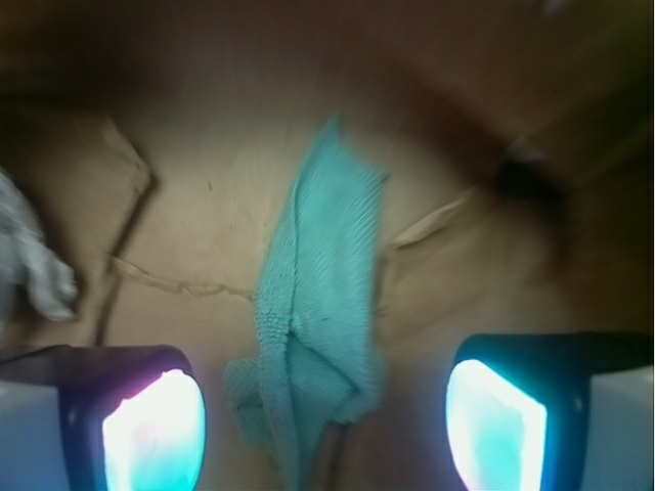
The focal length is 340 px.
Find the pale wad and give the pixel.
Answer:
(30, 262)

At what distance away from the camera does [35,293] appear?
0.108m

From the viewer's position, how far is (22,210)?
0.348 ft

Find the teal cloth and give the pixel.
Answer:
[322,306]
